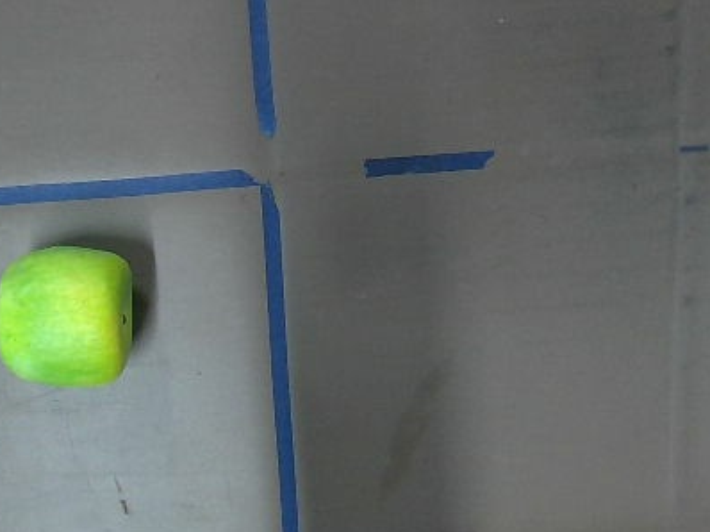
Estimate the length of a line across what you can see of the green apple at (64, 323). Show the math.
Real size ≈ 7.2 cm
Edges: (64, 247), (64, 384)
Apparent size = 384 - 247 = 137 px
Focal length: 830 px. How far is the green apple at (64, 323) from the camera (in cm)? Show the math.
Distance from the camera = focal length * real size / apparent size = 830 * 7.2 / 137 = 43.6 cm
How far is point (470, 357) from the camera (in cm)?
49.4
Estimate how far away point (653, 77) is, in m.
0.465
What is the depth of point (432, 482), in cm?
50.8
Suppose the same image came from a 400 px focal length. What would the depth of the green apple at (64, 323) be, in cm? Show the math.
Distance from the camera = focal length * real size / apparent size = 400 * 7.2 / 137 = 21.0 cm
